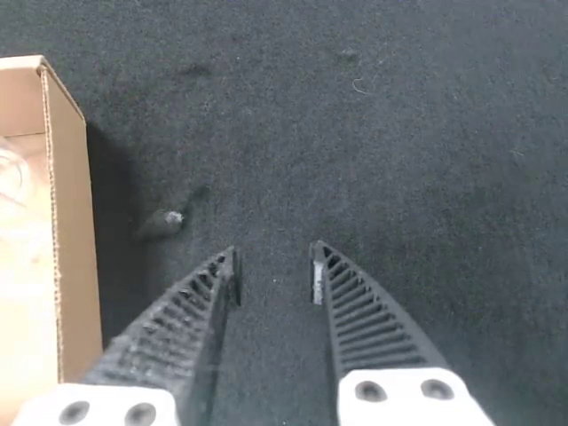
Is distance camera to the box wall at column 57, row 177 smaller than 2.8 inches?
nope

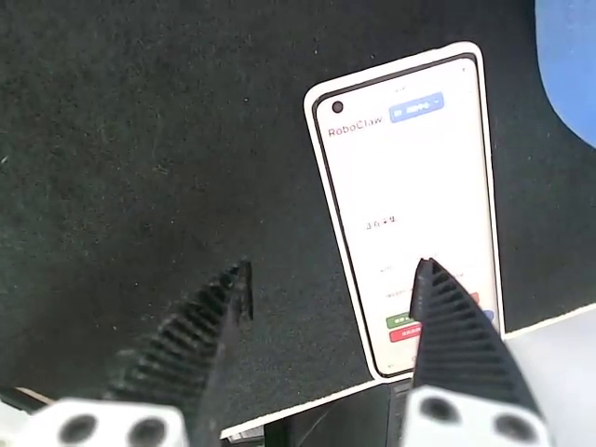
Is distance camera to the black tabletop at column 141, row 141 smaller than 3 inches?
nope

